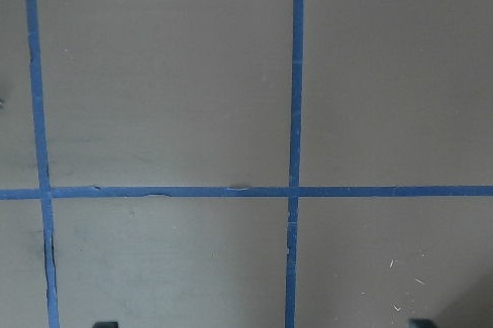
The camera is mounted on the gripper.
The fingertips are 0.300 m off the table.
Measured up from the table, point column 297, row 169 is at 0.000 m.
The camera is 0.449 m above the table.
